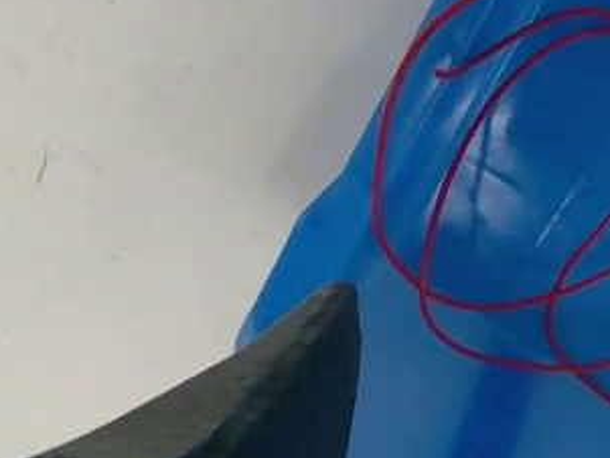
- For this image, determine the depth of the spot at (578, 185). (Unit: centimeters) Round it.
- 23 cm
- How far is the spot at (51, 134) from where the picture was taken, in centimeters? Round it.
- 29 cm
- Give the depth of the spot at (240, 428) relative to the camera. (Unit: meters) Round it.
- 0.09 m
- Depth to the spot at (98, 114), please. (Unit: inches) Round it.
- 11 in
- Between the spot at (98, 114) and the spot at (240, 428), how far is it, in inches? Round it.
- 8 in
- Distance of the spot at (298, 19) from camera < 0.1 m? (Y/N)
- N
